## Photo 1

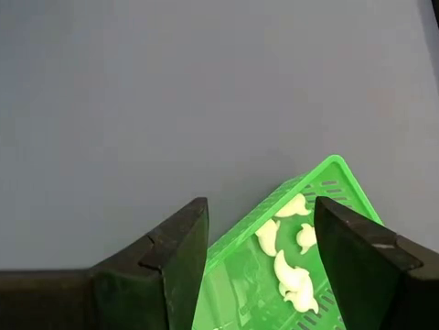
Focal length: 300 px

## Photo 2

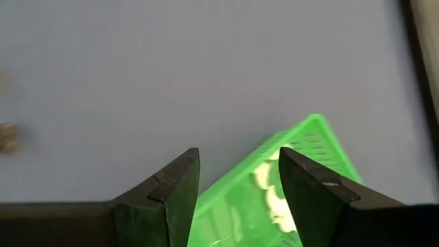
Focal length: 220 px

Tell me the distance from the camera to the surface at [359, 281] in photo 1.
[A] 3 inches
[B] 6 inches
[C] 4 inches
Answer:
[A]
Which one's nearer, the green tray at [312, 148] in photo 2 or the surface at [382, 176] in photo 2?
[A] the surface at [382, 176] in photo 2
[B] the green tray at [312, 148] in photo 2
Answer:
[B]
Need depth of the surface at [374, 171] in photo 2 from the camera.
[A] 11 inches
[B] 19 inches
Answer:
[A]
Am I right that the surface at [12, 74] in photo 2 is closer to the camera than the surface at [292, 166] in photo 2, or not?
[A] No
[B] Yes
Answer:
[A]
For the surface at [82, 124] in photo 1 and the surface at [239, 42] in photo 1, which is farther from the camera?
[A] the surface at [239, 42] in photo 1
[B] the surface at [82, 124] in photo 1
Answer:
[A]
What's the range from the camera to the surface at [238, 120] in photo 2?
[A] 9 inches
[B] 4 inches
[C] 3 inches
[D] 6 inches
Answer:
[A]
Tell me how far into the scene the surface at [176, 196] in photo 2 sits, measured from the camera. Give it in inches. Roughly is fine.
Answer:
3 inches
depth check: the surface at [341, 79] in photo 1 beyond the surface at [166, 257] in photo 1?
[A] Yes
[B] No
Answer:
[A]
